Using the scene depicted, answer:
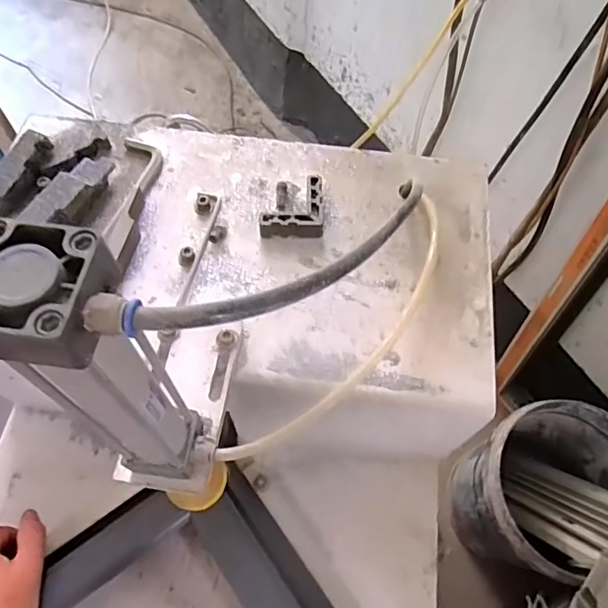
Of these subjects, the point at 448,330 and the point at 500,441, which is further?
the point at 500,441

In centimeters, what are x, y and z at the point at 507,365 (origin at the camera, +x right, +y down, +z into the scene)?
(49.1, 14.9, 125.9)

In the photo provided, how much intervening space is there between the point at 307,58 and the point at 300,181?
1225 millimetres

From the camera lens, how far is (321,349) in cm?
44.3

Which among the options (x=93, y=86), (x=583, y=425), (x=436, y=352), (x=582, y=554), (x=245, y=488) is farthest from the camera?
(x=93, y=86)

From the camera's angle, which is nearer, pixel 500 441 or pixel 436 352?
pixel 436 352

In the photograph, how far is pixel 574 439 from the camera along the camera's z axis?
1.171m

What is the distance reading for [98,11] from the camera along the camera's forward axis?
83.00 inches

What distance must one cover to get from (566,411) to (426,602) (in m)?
0.680

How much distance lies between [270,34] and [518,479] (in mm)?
1477

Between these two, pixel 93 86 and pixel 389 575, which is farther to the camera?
pixel 93 86

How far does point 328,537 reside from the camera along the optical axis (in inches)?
21.97

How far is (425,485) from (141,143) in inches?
18.73

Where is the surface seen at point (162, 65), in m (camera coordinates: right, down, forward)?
(-0.547, -0.925, 2.024)

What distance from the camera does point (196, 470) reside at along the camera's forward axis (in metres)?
0.384

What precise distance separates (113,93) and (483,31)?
4.908 ft

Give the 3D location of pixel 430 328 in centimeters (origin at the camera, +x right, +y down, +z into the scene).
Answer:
(11.0, 2.2, 45.4)

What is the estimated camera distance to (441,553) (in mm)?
1242

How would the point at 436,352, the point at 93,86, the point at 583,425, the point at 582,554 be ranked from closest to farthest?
1. the point at 436,352
2. the point at 582,554
3. the point at 583,425
4. the point at 93,86

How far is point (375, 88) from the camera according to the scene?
4.574 ft

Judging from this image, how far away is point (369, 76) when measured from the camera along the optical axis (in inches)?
54.67

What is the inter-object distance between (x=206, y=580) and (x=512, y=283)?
3.123 ft

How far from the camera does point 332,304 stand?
0.463 metres
